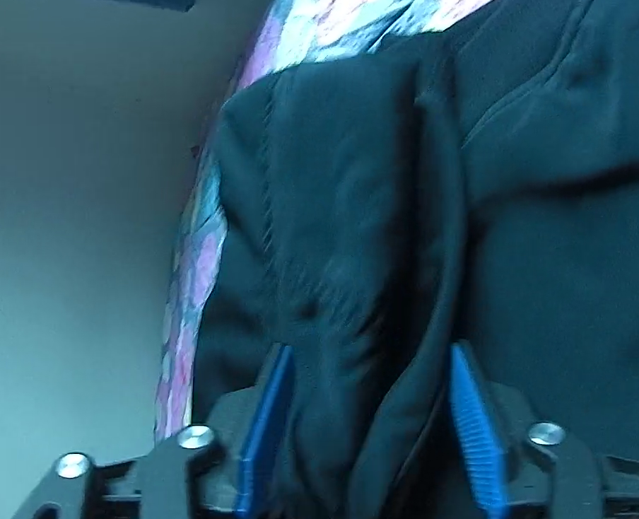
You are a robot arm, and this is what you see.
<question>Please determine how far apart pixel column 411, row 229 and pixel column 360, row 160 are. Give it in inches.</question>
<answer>1.2 inches</answer>
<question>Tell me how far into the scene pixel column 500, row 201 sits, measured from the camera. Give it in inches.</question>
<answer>5.0 inches</answer>
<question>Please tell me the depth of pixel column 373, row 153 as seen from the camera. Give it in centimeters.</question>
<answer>14.7 centimeters</answer>
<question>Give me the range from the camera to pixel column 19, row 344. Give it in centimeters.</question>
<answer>98.3 centimeters</answer>
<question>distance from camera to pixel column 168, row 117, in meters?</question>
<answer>1.285 meters</answer>
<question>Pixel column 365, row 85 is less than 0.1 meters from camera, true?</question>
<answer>no</answer>
